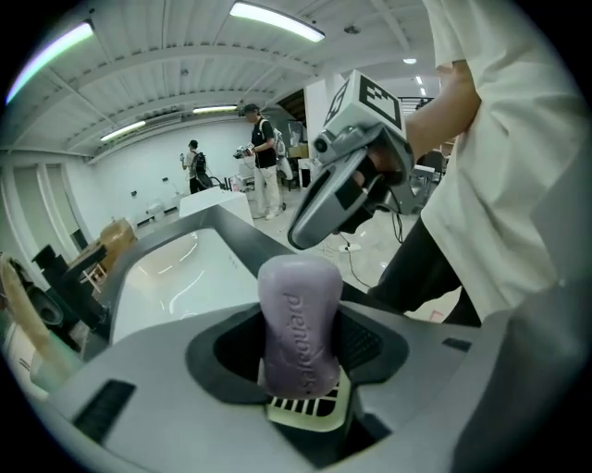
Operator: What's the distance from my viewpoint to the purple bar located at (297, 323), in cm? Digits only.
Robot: 7.6
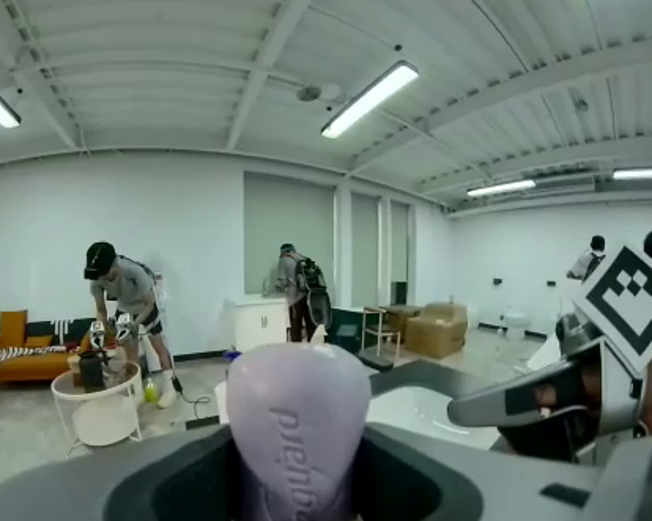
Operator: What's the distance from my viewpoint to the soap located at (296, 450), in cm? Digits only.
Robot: 6.1
